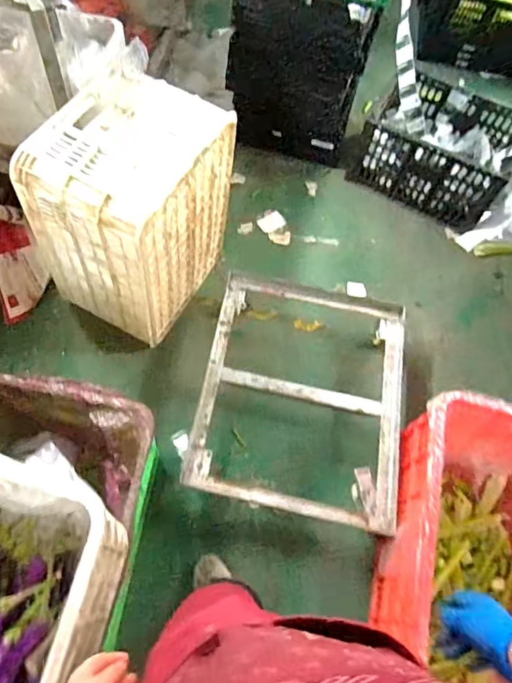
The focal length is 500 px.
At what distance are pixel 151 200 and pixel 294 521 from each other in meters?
0.860

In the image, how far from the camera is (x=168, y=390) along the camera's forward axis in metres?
1.440

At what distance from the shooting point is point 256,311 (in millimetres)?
1598

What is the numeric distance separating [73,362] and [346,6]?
129.9cm

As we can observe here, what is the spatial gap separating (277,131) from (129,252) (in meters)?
0.982

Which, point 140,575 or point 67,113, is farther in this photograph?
point 140,575

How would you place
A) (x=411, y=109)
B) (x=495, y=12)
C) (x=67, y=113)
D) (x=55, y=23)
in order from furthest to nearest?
(x=495, y=12), (x=411, y=109), (x=67, y=113), (x=55, y=23)

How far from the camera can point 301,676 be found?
324mm

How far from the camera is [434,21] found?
2.401 meters

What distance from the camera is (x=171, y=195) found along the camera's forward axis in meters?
1.011

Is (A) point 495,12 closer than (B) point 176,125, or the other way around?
(B) point 176,125

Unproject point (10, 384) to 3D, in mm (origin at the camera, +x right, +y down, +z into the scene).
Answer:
(-534, 92, 1065)

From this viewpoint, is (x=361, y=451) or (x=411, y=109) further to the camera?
(x=411, y=109)

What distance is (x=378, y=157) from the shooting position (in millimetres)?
1761

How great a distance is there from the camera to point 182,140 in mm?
1057

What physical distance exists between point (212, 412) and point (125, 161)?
664 millimetres

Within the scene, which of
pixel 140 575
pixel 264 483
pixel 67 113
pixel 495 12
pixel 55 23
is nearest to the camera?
pixel 55 23

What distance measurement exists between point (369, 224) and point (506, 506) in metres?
0.956

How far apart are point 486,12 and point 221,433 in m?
2.108

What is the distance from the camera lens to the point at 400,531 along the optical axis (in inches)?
48.10

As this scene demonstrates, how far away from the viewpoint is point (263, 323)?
1.599 metres

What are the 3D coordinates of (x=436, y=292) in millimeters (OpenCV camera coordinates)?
(589, -166, 1703)

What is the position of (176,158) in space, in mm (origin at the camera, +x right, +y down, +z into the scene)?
(-170, -392, 1036)
